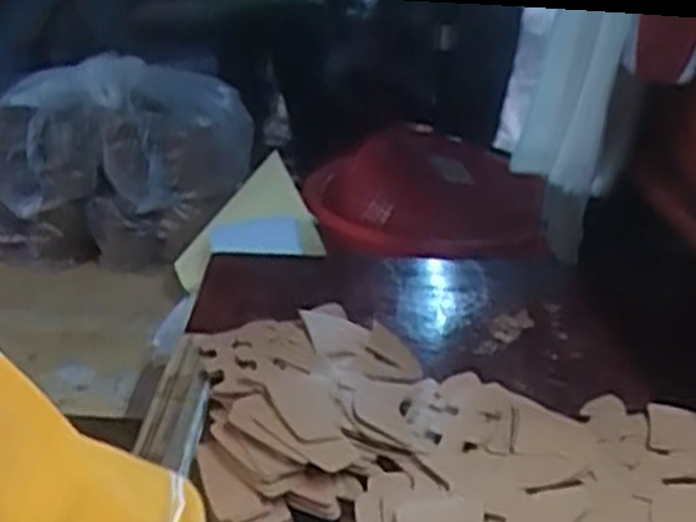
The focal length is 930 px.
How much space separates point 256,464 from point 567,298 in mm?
353

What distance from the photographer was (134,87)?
51.98 inches

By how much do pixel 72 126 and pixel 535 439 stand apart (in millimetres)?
956

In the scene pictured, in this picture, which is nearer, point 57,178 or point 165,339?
point 165,339

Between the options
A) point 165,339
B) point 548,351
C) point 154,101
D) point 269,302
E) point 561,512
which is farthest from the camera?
point 154,101

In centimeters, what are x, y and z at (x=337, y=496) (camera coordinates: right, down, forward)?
(-0.6, 13.6, 53.9)

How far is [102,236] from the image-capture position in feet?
4.504

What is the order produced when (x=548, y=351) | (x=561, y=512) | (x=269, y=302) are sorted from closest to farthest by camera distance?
(x=561, y=512) → (x=548, y=351) → (x=269, y=302)

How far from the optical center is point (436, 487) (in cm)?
52.7

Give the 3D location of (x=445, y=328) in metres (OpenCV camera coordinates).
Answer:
(0.084, 0.059, 0.810)

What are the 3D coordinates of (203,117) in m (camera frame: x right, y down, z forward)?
(-0.215, -0.213, 1.379)

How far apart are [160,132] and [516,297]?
0.637 meters

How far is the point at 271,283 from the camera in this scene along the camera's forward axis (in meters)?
0.900

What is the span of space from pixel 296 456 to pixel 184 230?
2.733ft

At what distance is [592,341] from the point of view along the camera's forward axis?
2.465 feet

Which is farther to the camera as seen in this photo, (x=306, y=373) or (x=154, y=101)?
(x=154, y=101)

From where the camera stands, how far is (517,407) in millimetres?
618

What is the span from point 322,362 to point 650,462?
22.4cm

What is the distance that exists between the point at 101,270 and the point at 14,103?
0.277 m

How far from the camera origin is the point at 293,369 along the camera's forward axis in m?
0.635

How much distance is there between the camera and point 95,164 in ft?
4.354

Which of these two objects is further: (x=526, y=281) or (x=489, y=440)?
(x=526, y=281)

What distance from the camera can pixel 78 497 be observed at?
26.5 cm
